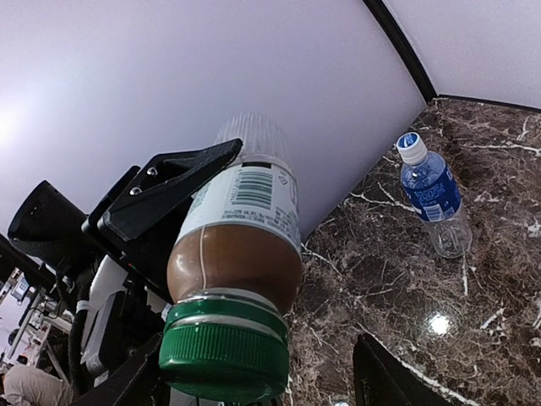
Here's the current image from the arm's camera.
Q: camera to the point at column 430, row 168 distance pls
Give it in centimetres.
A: Roughly 28.8 cm from the viewpoint.
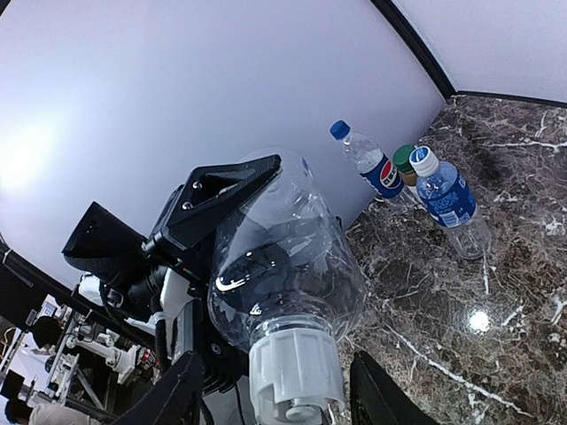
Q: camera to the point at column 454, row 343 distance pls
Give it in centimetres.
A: Roughly 34.7 cm from the viewpoint.
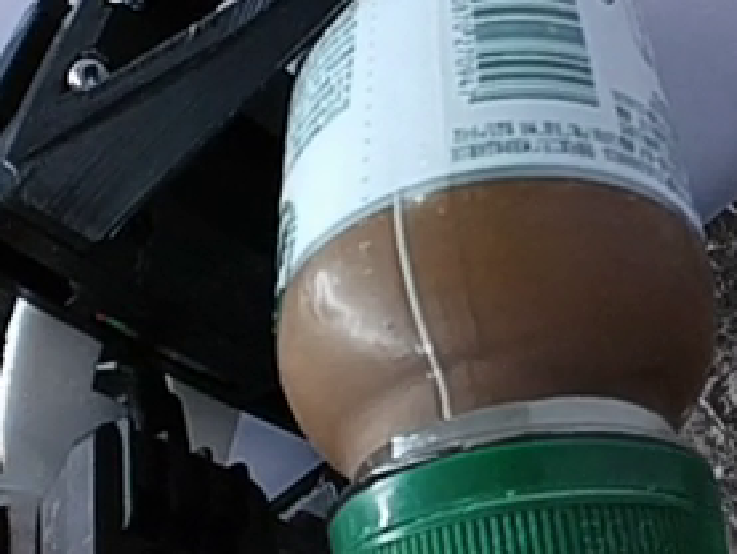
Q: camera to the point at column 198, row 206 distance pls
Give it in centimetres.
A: Roughly 16.0 cm from the viewpoint.
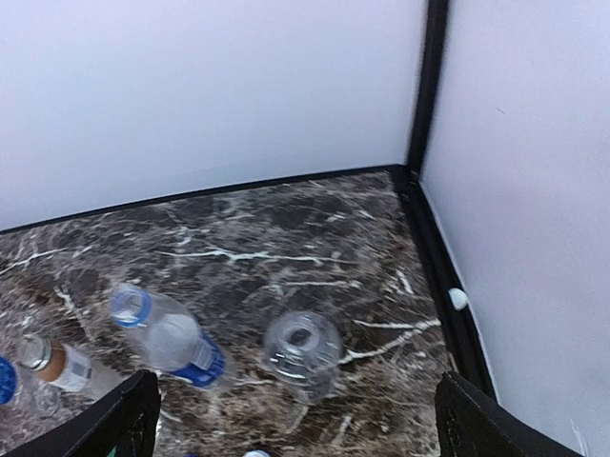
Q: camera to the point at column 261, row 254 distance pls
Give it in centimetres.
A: Roughly 49.9 cm from the viewpoint.
